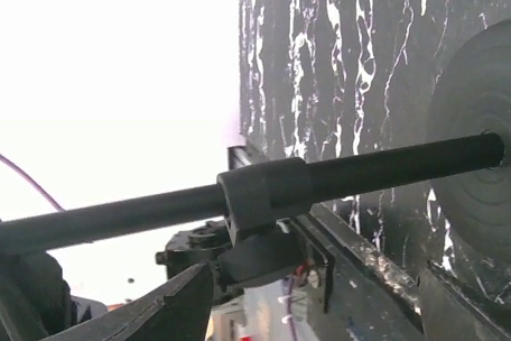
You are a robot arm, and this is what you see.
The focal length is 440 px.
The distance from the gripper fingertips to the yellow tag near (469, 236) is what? I can't tell, because I don't see any yellow tag.
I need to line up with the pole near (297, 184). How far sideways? 0.7 centimeters left, approximately.
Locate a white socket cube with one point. I can't answer that: there isn't a white socket cube in the photo.
